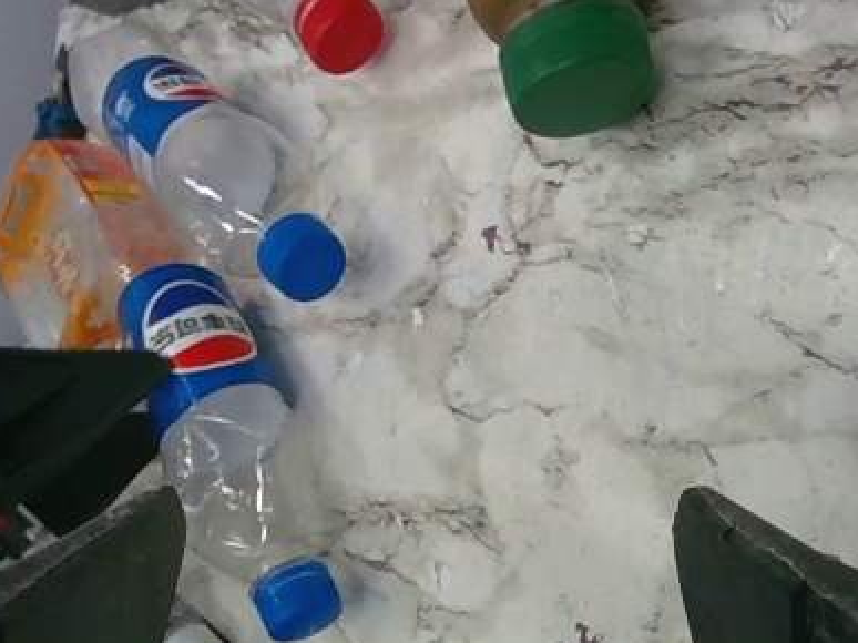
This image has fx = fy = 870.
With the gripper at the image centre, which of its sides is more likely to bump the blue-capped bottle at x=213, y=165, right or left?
left
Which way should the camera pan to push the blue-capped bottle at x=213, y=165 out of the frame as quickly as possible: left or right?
right
